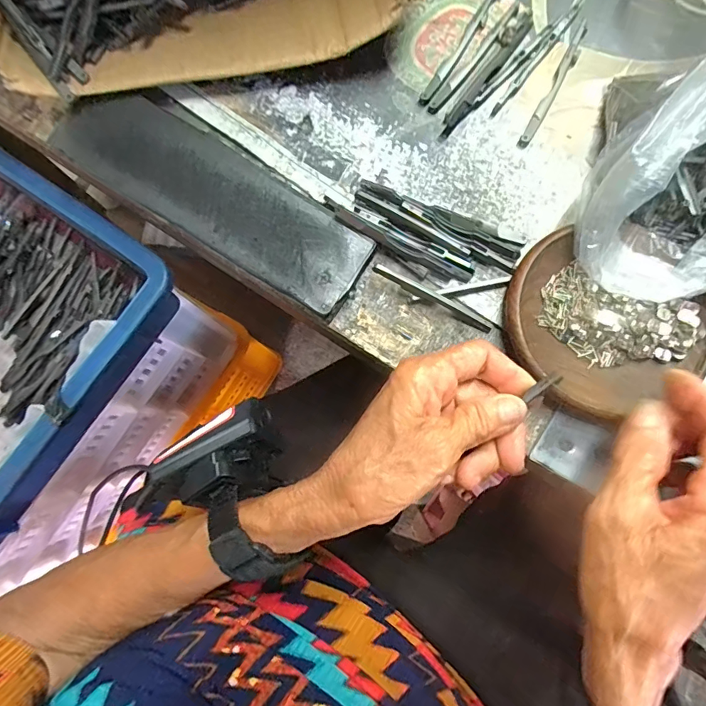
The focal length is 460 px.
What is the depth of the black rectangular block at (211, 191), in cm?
28.2
